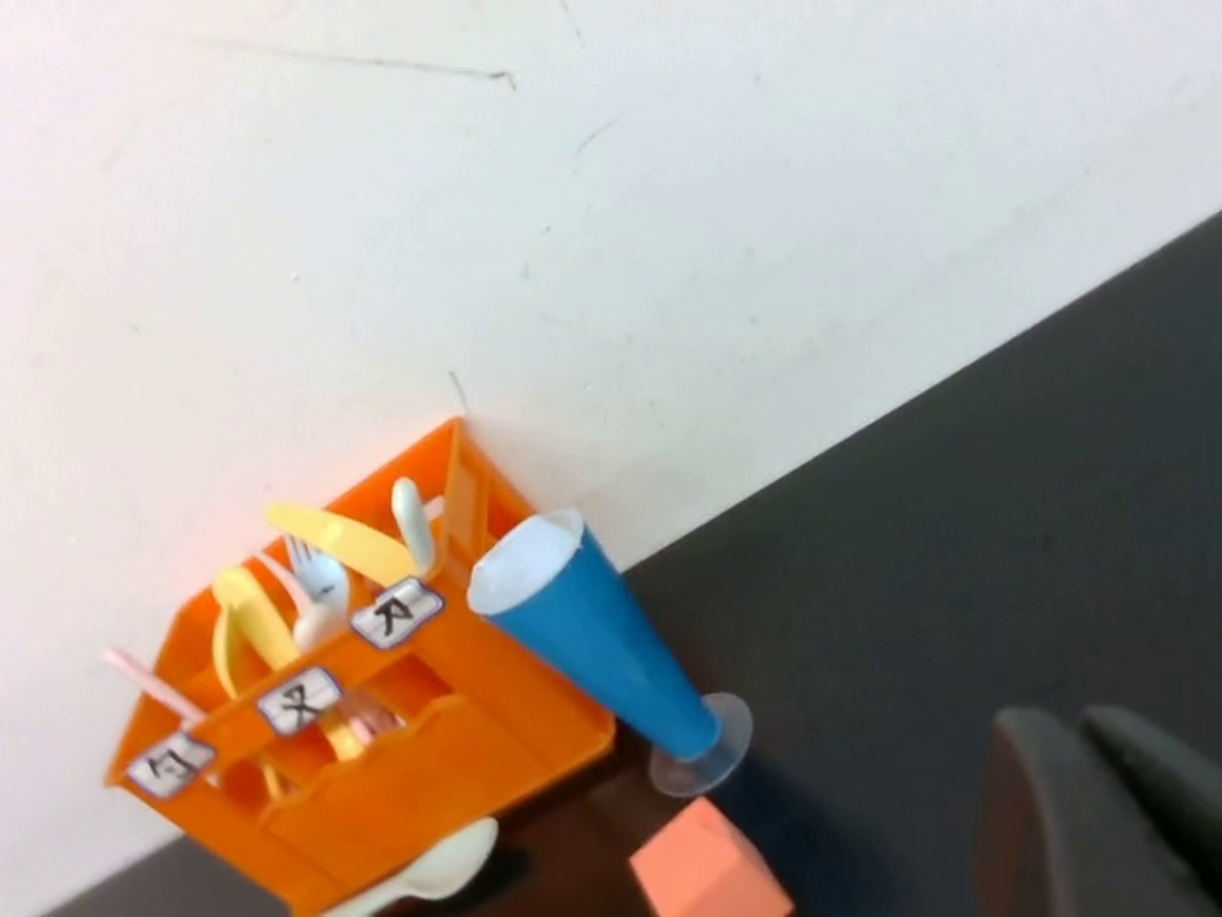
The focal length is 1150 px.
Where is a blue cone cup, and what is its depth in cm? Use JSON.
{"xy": [548, 587], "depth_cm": 43.8}
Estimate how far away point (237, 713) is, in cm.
51.4
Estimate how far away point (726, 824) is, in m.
0.434
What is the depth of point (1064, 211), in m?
0.559
